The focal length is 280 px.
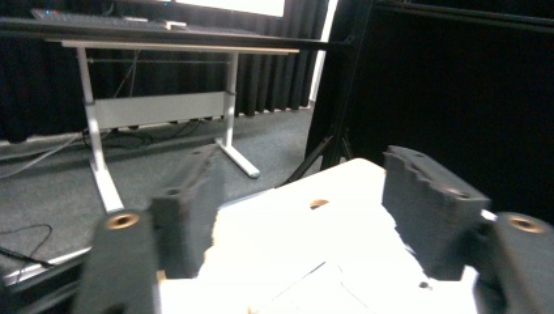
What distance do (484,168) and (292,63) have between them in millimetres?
1775

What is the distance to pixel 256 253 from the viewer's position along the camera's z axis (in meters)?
0.371

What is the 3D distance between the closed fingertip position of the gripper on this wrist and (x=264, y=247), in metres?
0.294

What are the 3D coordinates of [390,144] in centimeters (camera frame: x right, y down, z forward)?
(55.8, -6.5, 140.1)

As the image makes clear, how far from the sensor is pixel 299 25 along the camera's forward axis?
2.314m

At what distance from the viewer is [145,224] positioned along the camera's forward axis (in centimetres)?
6.9

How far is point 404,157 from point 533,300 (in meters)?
0.051

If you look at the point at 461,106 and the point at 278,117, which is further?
the point at 278,117

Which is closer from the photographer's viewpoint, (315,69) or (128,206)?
(128,206)

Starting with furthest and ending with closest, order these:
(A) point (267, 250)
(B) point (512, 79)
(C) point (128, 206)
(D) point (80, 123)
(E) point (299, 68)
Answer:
(E) point (299, 68) → (D) point (80, 123) → (C) point (128, 206) → (B) point (512, 79) → (A) point (267, 250)

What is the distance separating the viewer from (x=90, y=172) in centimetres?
153.5

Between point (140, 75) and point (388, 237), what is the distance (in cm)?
175.2

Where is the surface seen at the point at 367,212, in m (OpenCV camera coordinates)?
(0.155, 0.094, 0.486)

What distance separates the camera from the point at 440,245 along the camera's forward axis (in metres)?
0.073

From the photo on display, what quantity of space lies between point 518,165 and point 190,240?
128.4cm

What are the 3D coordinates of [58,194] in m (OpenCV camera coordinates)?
(-1.048, 0.175, 1.346)

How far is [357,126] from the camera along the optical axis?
1.536 metres

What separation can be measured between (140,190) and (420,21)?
4.953 feet

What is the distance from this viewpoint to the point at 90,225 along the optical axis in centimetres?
120.9

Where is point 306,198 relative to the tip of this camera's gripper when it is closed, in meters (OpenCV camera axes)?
(0.044, 0.067, 0.410)

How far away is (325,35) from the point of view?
2525mm

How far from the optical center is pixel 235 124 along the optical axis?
2.302 metres

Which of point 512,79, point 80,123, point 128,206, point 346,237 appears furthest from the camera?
point 80,123

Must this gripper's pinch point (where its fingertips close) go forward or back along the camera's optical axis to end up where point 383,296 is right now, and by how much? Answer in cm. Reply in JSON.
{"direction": "forward", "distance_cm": 22.6}

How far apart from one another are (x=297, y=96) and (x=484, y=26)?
1805 mm

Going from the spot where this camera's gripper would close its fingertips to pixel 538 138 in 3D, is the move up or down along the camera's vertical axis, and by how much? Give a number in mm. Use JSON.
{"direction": "up", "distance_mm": 74}
